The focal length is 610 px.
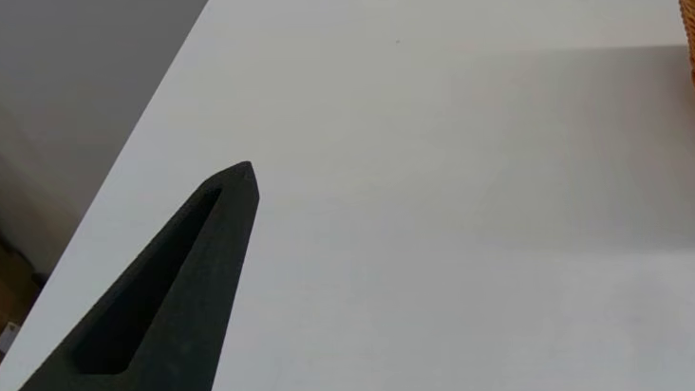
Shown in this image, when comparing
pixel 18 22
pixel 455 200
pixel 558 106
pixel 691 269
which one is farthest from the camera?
pixel 18 22

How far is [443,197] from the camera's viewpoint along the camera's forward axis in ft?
1.260

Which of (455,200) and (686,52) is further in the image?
(686,52)

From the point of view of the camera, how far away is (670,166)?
37.1cm

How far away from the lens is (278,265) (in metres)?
0.367

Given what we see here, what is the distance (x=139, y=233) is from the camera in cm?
40.3

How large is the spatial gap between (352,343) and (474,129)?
0.607 ft

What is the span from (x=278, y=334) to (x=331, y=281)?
4.2cm

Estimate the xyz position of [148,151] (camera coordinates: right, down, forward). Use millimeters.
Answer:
(-137, -31, 461)

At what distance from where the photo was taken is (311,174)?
16.50 inches

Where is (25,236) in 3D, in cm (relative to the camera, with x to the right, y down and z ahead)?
(-55.4, 7.3, 117.3)

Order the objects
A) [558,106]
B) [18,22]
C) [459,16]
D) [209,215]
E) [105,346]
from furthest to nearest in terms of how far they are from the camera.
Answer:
[18,22], [459,16], [558,106], [209,215], [105,346]

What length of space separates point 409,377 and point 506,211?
4.90 inches

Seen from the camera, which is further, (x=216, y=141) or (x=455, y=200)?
(x=216, y=141)

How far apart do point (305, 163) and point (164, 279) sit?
33.2 cm

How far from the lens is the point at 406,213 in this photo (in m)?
0.380

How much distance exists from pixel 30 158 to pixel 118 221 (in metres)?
0.700

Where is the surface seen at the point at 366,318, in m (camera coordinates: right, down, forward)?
(0.011, 0.066, 0.330)

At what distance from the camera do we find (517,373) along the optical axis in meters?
0.291

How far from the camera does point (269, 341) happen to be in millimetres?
330

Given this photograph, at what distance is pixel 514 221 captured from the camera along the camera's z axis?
360mm

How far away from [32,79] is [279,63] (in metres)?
0.535

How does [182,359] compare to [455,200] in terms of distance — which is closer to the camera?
[182,359]
